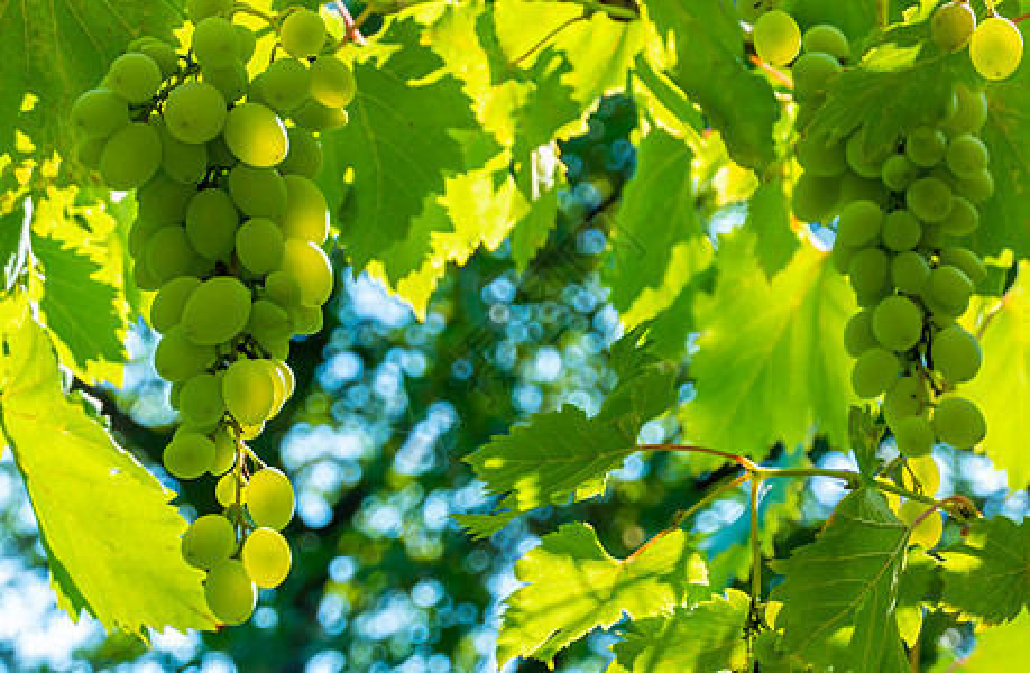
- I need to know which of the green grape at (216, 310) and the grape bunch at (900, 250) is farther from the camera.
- Of the green grape at (216, 310) and the grape bunch at (900, 250), the more distant from the viewpoint is the grape bunch.
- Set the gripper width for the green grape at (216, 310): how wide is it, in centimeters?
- To grasp the green grape at (216, 310), the gripper must open about 1.9 cm.
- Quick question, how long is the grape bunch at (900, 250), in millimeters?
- Measured along its longest side, the grape bunch at (900, 250) is about 171 mm.
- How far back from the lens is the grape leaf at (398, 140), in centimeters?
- From the viewpoint of this photo, the grape leaf at (398, 140) is 70.4 cm away.
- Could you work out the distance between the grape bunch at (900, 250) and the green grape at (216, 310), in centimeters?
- Measured in 3D, the distance from the grape bunch at (900, 250) to the green grape at (216, 310) is 24.7 cm.
